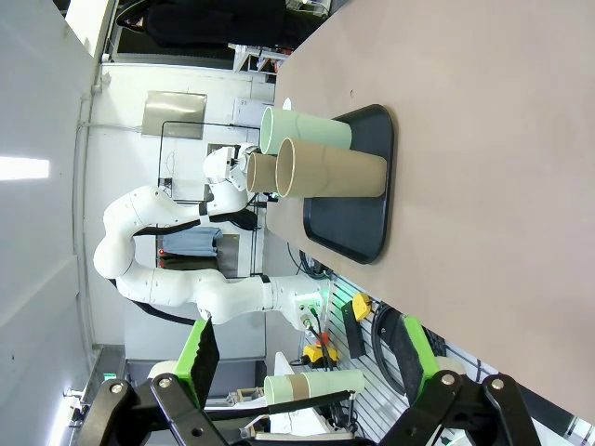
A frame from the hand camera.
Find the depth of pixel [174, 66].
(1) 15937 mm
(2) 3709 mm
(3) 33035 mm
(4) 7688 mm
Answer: (2) 3709 mm
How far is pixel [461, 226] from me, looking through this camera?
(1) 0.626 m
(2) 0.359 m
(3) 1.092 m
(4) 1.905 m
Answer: (2) 0.359 m
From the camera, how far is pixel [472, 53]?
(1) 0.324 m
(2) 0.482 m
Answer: (1) 0.324 m
